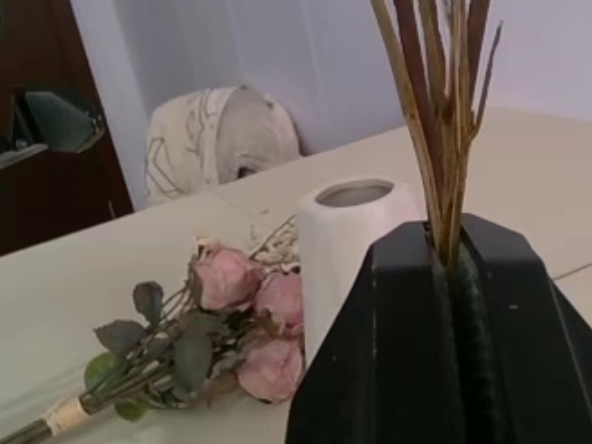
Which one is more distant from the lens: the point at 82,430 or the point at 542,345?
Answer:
the point at 82,430
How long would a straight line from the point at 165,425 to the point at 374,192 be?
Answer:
21 centimeters
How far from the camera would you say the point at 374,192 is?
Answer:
27 centimeters
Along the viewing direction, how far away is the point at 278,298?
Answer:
37 centimeters
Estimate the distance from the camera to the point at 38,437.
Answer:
39 centimeters
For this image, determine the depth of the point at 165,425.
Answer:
40 centimeters
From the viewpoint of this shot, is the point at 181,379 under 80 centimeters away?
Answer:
yes
